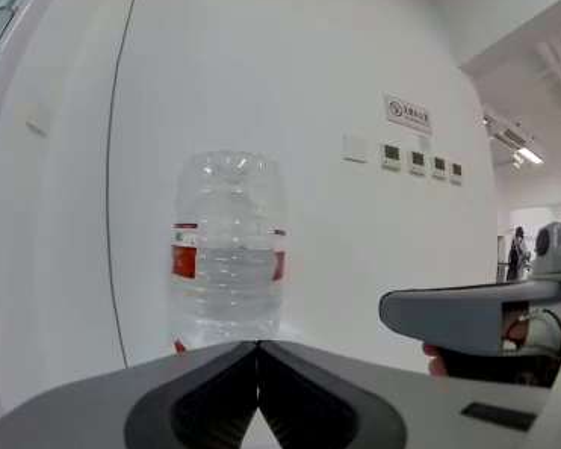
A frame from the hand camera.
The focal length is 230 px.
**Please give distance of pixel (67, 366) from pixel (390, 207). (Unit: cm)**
Looks like 120.7 cm.

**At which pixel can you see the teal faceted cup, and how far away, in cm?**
This image doesn't seem to have a teal faceted cup in it.

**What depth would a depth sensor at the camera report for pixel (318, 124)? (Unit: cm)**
Roughly 73.9 cm from the viewpoint.

